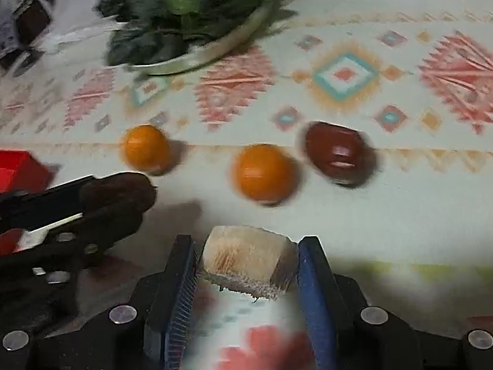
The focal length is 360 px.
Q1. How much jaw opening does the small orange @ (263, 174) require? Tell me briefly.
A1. About 0.035 meters, judging by the image.

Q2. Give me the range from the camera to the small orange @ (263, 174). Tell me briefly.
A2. Maybe 0.191 meters.

